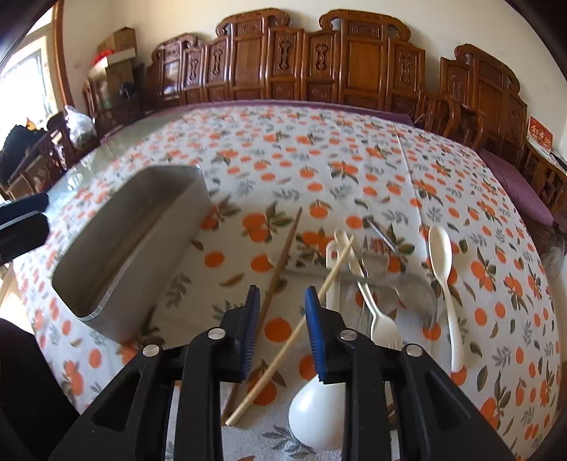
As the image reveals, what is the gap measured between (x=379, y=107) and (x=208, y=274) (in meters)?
1.251

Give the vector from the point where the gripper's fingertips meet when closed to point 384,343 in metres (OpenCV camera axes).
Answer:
(0.072, 0.038, 0.003)

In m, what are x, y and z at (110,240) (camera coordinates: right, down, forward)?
(-0.228, 0.002, 0.223)

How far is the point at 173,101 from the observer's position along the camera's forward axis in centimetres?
135.0

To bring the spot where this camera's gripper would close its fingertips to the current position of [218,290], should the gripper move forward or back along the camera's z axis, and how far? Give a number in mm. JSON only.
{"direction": "forward", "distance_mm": 60}

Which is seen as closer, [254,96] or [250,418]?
[250,418]

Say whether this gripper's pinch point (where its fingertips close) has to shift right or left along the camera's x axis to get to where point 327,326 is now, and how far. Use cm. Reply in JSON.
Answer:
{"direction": "right", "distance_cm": 1.9}

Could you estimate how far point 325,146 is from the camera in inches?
14.86

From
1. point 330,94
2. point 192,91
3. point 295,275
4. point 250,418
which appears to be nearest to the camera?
point 250,418

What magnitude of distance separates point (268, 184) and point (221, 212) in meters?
0.077

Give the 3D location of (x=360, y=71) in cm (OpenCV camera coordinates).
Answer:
(43.4, -93.3, 89.0)

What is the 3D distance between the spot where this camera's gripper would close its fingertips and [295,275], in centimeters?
7.0

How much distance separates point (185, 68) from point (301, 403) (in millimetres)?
1906

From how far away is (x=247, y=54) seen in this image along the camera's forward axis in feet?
3.321

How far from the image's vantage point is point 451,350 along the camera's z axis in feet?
0.430

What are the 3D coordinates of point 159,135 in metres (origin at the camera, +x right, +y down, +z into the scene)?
(-0.368, -0.312, 0.525)

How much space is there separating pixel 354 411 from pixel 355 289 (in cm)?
14.6

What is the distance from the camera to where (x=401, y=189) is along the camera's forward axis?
0.934ft

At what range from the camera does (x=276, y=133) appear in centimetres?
43.0

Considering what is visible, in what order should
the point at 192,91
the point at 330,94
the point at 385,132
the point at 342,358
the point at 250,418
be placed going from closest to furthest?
1. the point at 342,358
2. the point at 250,418
3. the point at 385,132
4. the point at 330,94
5. the point at 192,91

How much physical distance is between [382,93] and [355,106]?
0.183m

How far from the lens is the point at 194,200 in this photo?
0.221m

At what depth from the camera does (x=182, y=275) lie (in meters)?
0.201

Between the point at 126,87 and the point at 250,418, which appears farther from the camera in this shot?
the point at 126,87

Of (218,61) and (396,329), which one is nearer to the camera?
(396,329)

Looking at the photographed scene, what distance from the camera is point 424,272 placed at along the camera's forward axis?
0.189 metres

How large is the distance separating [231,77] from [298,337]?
1552 mm
